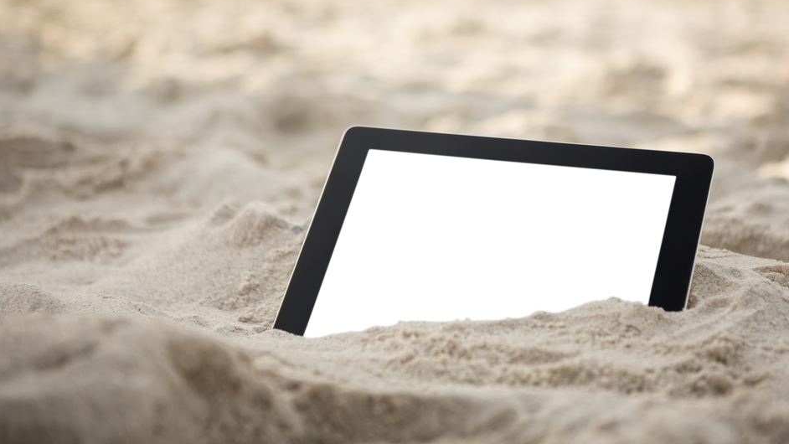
Seen from the camera, the digital tablet in sand at column 491, row 228 lies at a depth of 58.2 cm.
The 3D distance between the surface at column 561, row 271 and the digital tablet in sand at column 491, row 228 comes to 5.0 cm.
The range from the camera to the surface at column 561, row 271 is 57.0 cm.
The vector from the surface at column 621, row 172 to the surface at column 456, row 307 has a length of 13.1 cm.
Judging by eye, the surface at column 456, row 307 is 56.9 cm from the camera.
The depth of the surface at column 644, row 303 is 54.6 cm.
The surface at column 621, row 172 sits 57.9 cm from the camera.
